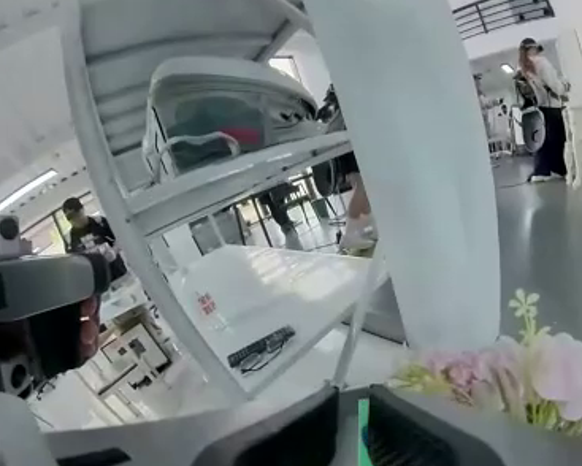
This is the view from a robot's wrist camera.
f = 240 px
**Question:** Work out how far pixel (481, 87) is from the camera's viewpoint.
[1] 11 ft
[2] 15 ft
[3] 5 ft
[4] 7 ft
**Answer:** 1

**Question:** Give an estimate of the distance between pixel (232, 114) and pixel (178, 244).
[1] 46 ft
[2] 26 ft
[3] 15 ft
**Answer:** 3

**Question:** How far away from the viewer does pixel (221, 262) sit?
[1] 3 ft
[2] 1 ft
[3] 12 ft
[4] 6 ft
**Answer:** 4

**Question:** Find the depth of pixel (178, 244).
[1] 15 ft
[2] 8 ft
[3] 4 ft
**Answer:** 1

**Question:** Of pixel (141, 363) and pixel (232, 114), which lies nearer to the camera?
[1] pixel (141, 363)
[2] pixel (232, 114)
**Answer:** 2

**Question:** Give the depth of pixel (336, 267) relative to the camera. Round it.
**Answer:** 3 ft

**Question:** how far pixel (245, 76) from pixel (481, 87)
[1] 73 ft
[2] 153 ft
[3] 17 ft
[4] 35 ft
**Answer:** 3

